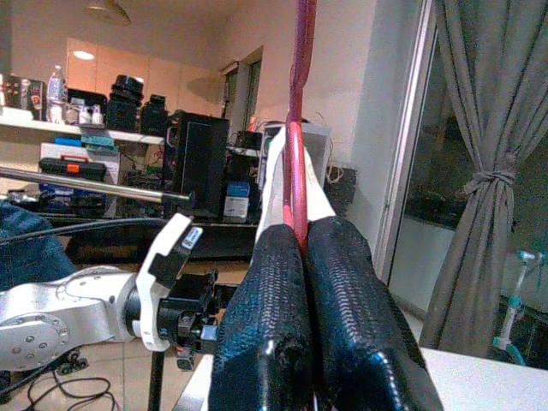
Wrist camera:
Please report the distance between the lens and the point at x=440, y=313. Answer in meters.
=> Roughly 1.206 meters.
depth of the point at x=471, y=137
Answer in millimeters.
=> Approximately 1229 millimeters.
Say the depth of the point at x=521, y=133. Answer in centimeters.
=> Roughly 114.2 centimeters.
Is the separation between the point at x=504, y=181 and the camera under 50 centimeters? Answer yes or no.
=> no
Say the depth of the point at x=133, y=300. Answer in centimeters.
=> Roughly 29.9 centimeters from the viewpoint.
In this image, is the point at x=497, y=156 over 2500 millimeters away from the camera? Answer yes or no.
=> no
